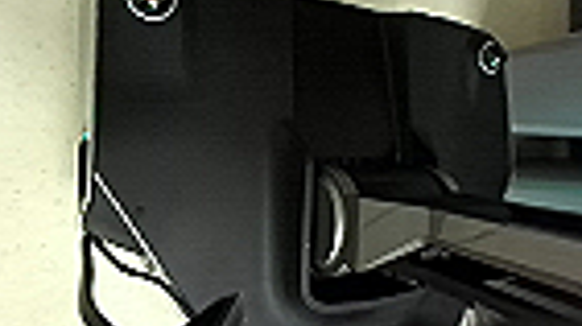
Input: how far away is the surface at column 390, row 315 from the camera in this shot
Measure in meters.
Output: 0.51m.
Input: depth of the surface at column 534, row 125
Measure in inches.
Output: 33in.
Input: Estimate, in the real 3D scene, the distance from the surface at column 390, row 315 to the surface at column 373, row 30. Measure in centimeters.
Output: 43cm.
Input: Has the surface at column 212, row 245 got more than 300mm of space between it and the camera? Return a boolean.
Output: True
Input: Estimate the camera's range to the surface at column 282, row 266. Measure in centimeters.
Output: 44cm.
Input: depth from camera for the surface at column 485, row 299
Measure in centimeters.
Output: 27cm.
